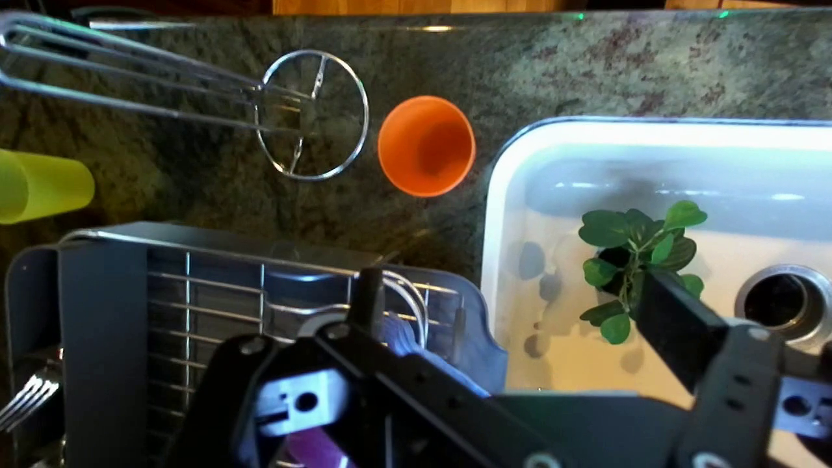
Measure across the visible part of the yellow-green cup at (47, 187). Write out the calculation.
Real size ≈ 6.7 cm
Edges: (47, 155), (47, 216)
Size in the image = 216 - 155 = 61 px
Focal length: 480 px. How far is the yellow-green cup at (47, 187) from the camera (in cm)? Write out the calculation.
Distance from the camera = focal length * real size / size in the image = 480 * 6.7 / 61 = 52.7 cm
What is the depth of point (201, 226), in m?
0.537
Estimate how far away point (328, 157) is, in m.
0.482
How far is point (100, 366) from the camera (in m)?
0.456
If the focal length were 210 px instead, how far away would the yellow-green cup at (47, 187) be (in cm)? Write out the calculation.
Distance from the camera = focal length * real size / size in the image = 210 * 6.7 / 61 = 23.1 cm
